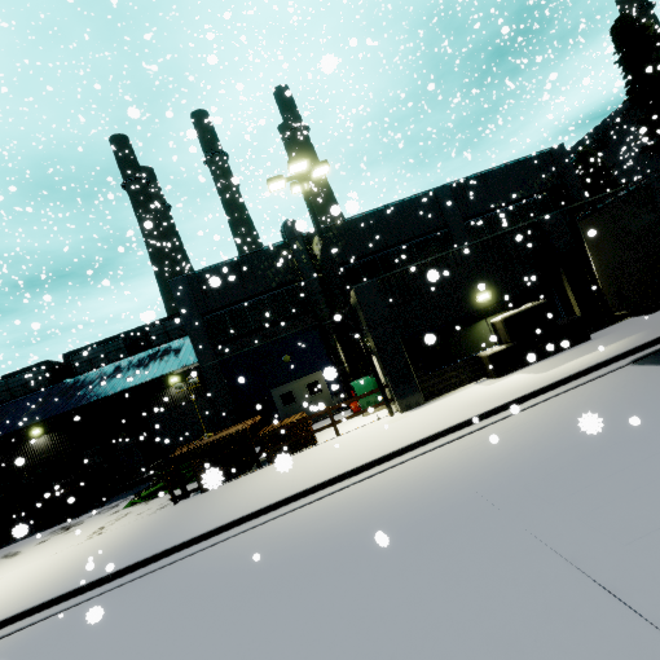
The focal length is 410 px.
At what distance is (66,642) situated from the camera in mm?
7881

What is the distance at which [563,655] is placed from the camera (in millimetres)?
3390

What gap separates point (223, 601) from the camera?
693cm

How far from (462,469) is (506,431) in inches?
74.0

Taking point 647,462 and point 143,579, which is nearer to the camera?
point 647,462

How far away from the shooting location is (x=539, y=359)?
14.4 metres

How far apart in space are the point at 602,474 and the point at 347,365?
16.5 metres

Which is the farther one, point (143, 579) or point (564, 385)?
point (564, 385)

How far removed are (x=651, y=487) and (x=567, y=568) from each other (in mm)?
1852

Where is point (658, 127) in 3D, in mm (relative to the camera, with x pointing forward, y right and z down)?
(20293, 16866, -10386)

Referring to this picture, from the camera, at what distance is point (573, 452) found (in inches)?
275

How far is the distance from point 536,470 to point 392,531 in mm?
2659

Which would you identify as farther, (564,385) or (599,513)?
(564,385)

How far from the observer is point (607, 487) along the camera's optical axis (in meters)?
5.52

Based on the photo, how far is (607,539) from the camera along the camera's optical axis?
452cm

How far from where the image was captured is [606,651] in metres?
3.27

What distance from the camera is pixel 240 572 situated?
7.76 m

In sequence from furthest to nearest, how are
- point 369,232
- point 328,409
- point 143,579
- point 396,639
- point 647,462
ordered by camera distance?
point 369,232
point 328,409
point 143,579
point 647,462
point 396,639

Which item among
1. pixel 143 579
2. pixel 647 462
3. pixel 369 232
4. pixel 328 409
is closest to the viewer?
pixel 647 462

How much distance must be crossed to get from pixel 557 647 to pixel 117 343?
34.9 metres

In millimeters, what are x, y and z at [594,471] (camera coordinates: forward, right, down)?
(6057, 4028, 2153)

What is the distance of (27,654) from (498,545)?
893 centimetres

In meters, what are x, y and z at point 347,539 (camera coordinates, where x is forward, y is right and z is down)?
(7.29, 0.33, 3.68)
